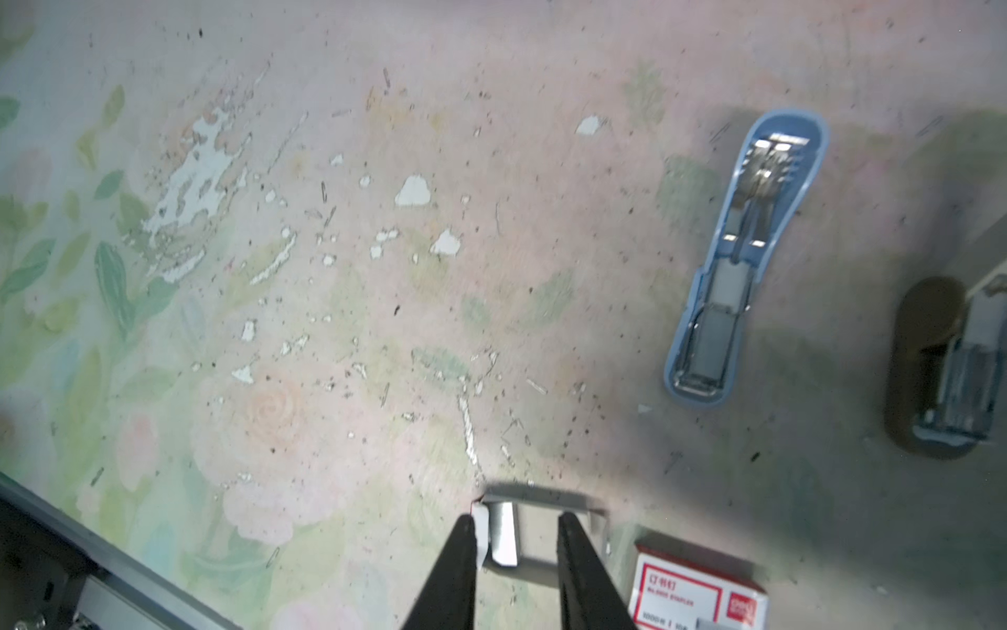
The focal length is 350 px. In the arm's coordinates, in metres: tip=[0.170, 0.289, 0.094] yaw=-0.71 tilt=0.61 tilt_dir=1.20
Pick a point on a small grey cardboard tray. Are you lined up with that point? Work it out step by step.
Small grey cardboard tray: pixel (545, 500)
Going straight down, the gripper lands at: (546, 458)
Gap right in the image ~ -0.001 m
Gap up in the image ~ -0.019 m
Image right, in the arm's axes = (cos(yaw), sin(yaw)) = (cos(-0.71), sin(-0.71)) = (0.758, -0.652)
Image up, in the arm's axes = (-sin(yaw), cos(yaw)) = (0.652, 0.758)
Move = gap right * image right + gap up * image up = -0.001 * (0.758, -0.652) + (-0.019) * (0.652, 0.758) = (-0.013, -0.014) m
Target = tip + move = (0.170, 0.289) + (-0.013, -0.014) = (0.157, 0.275) m
Length of the move = sqrt((-0.013)**2 + (-0.014)**2) = 0.019 m
Lined up (within 0.02 m)? 0.019 < 0.02, so yes
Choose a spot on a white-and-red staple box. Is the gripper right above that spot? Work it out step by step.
White-and-red staple box: pixel (703, 591)
Going straight down, the gripper lands at: (546, 458)
Gap right in the image ~ 0.065 m
Gap up in the image ~ -0.045 m
Image right, in the arm's axes = (cos(yaw), sin(yaw)) = (cos(-0.71), sin(-0.71)) = (0.758, -0.652)
Image up, in the arm's axes = (-sin(yaw), cos(yaw)) = (0.652, 0.758)
Move = gap right * image right + gap up * image up = 0.065 * (0.758, -0.652) + (-0.045) * (0.652, 0.758) = (0.020, -0.076) m
Target = tip + move = (0.170, 0.289) + (0.020, -0.076) = (0.190, 0.213) m
Length of the move = sqrt(0.020**2 + (-0.076)**2) = 0.079 m
Lined up (within 0.02 m)? 0.079 >= 0.02, so no
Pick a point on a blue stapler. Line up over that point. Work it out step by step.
Blue stapler: pixel (746, 256)
Going straight down, the gripper lands at: (546, 458)
Gap right in the image ~ 0.088 m
Gap up in the image ~ 0.085 m
Image right, in the arm's axes = (cos(yaw), sin(yaw)) = (cos(-0.71), sin(-0.71)) = (0.758, -0.652)
Image up, in the arm's axes = (-sin(yaw), cos(yaw)) = (0.652, 0.758)
Move = gap right * image right + gap up * image up = 0.088 * (0.758, -0.652) + 0.085 * (0.652, 0.758) = (0.122, 0.007) m
Target = tip + move = (0.170, 0.289) + (0.122, 0.007) = (0.292, 0.296) m
Length of the move = sqrt(0.122**2 + 0.007**2) = 0.122 m
Lined up before the move (within 0.02 m)? 0.122 >= 0.02, so no
